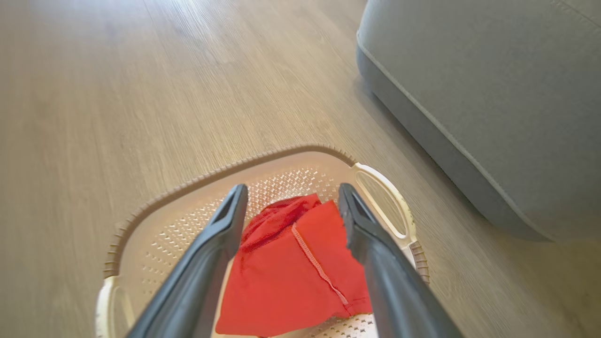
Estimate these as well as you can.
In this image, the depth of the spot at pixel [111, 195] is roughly 15 inches.
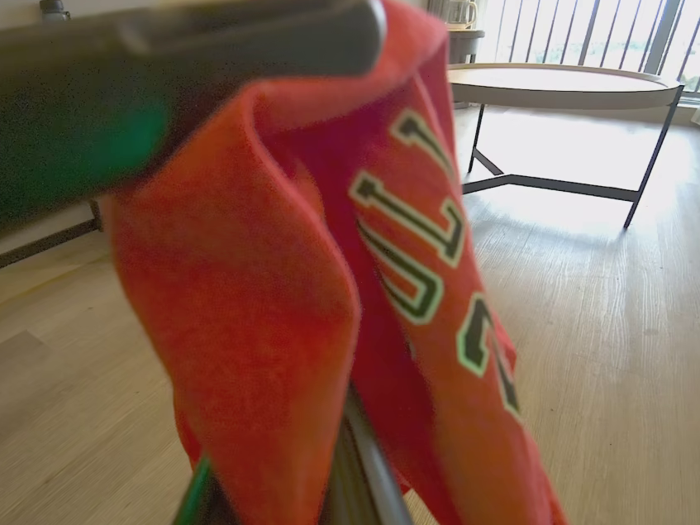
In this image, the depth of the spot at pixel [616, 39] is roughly 112 inches.
